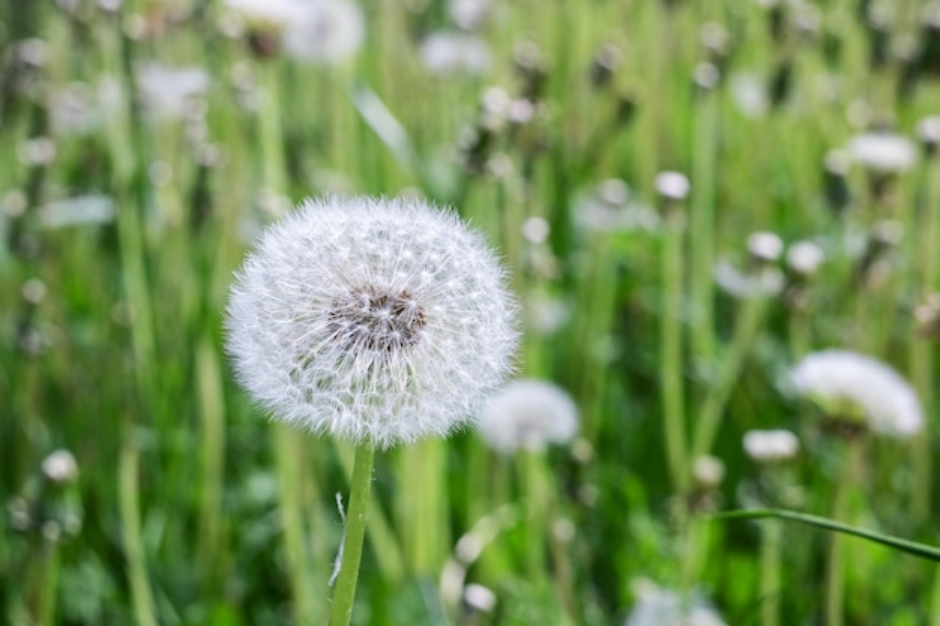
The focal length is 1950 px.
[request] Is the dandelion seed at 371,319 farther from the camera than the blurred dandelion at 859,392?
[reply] No
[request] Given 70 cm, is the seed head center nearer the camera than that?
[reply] Yes
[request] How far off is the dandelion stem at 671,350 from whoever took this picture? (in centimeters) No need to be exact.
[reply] 62
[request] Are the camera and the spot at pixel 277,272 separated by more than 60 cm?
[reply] No
